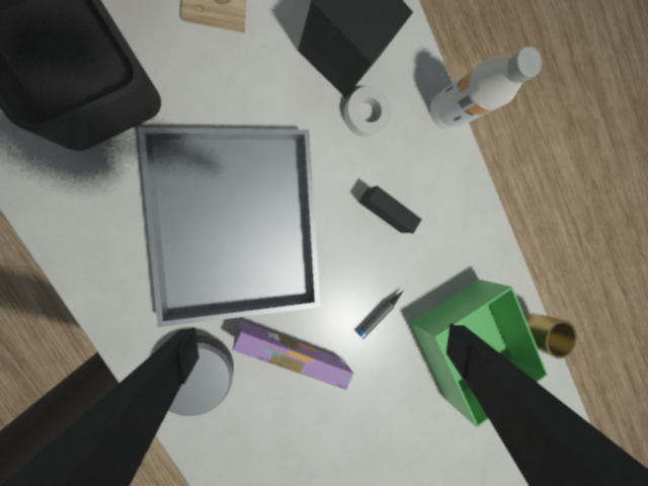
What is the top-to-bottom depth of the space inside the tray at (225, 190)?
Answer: 0.025 m.
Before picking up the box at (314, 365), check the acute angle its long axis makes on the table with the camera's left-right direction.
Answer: 25 deg.
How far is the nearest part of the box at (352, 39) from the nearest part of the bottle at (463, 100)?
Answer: 0.095 m.
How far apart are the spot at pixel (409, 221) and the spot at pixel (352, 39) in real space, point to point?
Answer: 0.215 m.
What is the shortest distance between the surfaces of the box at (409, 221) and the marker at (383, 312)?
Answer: 0.080 m.
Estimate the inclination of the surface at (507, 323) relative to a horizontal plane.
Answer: 90 deg.
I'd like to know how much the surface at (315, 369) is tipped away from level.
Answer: 0 deg.
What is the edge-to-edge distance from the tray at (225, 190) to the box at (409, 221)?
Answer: 0.068 m.
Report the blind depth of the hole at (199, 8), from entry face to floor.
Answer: 0.003 m.
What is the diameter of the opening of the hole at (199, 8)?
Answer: 0.009 m.
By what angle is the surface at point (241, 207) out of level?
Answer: 0 deg.
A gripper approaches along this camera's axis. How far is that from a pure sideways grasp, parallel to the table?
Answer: 76 deg.
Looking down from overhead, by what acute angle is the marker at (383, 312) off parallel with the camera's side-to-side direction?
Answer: 43 deg.
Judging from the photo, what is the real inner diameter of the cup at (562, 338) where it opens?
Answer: 0.048 m.
